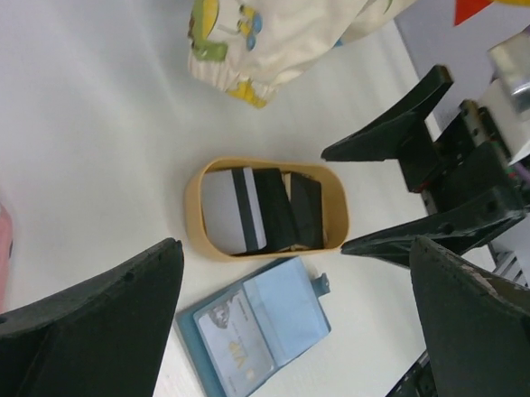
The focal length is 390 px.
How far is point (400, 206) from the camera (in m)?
0.60
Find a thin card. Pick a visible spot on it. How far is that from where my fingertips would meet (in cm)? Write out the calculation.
Where the fingertips would meet: at (294, 242), depth ≈ 14.9 cm
Thin card: at (230, 332), depth ≈ 37.8 cm
Forward = object depth - fingertip depth = 37.8 - 14.9 = 22.9 cm
Right of the fingertips ≈ -6.5 cm
Down from the fingertips ≈ 11.6 cm
Distance = √(forward² + right² + down²) = √(22.9² + (-6.5)² + 11.6²) = 26.5 cm
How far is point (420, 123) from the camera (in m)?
0.34
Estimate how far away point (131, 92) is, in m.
0.39
